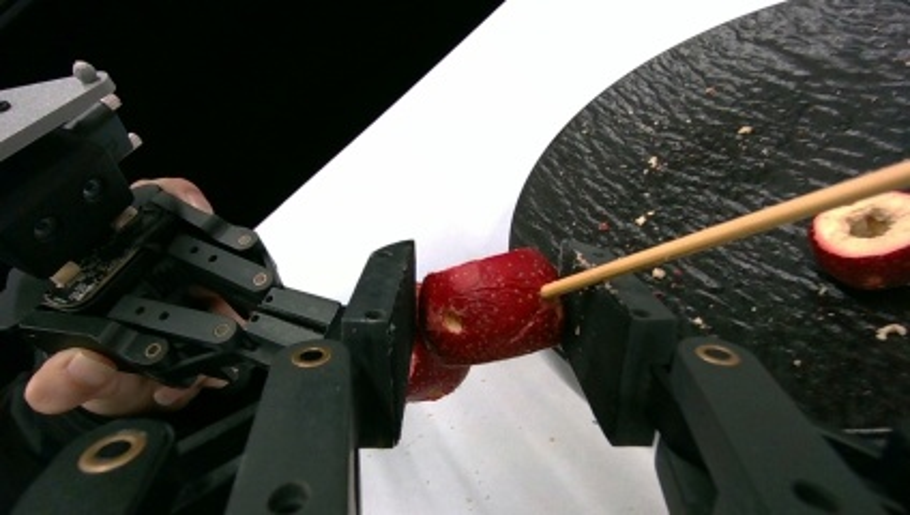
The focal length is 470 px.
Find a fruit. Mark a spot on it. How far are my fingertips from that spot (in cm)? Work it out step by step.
Where the fingertips would meet: pixel (491, 284), depth ≈ 11.2 cm
Fruit: pixel (490, 320), depth ≈ 8.9 cm
Ahead = object depth − fingertip depth = 8.9 − 11.2 = -2.3 cm
Right of the fingertips ≈ -0.2 cm
Down from the fingertips ≈ 0.6 cm
Total distance = √(ahead² + right² + down²) = √((-2.3)² + (-0.2)² + 0.6²) = 2.4 cm
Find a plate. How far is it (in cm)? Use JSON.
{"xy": [762, 112], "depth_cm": 20.1}
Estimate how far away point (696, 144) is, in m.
0.212
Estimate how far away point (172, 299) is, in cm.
18.3
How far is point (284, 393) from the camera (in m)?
0.059
